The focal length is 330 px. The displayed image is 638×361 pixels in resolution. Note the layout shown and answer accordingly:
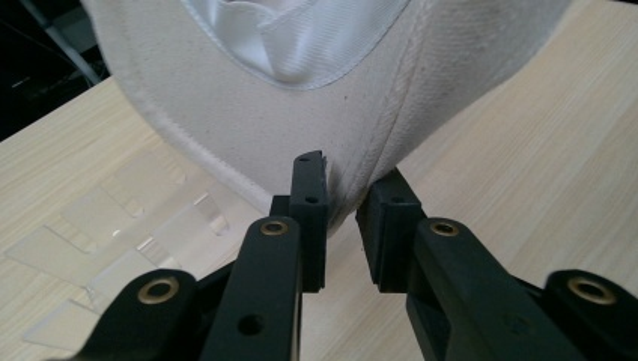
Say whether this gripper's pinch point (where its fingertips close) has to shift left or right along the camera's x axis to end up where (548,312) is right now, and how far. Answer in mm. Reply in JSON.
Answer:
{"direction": "right", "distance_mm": 33}

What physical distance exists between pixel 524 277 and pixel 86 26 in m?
1.53

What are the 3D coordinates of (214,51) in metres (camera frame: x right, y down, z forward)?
(-0.057, -0.070, 0.177)

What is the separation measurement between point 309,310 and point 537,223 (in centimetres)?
15.8

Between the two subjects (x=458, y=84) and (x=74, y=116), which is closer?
(x=458, y=84)

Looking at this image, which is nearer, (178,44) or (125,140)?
(178,44)

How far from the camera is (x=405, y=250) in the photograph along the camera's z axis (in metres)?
0.09

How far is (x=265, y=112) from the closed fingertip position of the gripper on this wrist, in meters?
0.08

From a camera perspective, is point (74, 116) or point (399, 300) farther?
point (74, 116)

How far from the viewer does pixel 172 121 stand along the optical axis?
0.19 meters

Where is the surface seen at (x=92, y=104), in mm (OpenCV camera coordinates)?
(-280, -95, 401)

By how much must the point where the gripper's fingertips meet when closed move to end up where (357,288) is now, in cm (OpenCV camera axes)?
(1.5, 6.7, 9.8)

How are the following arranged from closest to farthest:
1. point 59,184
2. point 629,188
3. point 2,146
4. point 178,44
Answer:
1. point 178,44
2. point 629,188
3. point 59,184
4. point 2,146

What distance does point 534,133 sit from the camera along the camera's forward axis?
9.87 inches

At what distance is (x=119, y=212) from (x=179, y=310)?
211mm

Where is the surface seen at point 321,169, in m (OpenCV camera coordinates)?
(0.001, -0.004, 0.103)

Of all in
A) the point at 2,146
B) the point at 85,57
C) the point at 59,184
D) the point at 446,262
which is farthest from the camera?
the point at 85,57

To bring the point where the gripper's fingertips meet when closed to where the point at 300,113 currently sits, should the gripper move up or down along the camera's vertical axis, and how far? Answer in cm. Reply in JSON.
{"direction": "up", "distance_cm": 3.3}

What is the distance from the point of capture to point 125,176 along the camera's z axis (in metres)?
0.22

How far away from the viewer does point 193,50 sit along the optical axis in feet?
0.59

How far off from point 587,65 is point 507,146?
0.389ft

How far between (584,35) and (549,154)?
0.509ft

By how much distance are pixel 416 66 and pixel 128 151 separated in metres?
0.34

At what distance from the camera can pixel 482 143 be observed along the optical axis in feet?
0.83

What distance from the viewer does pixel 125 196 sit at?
0.752 ft

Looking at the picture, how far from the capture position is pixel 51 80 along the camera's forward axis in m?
1.39

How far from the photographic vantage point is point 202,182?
0.872 ft
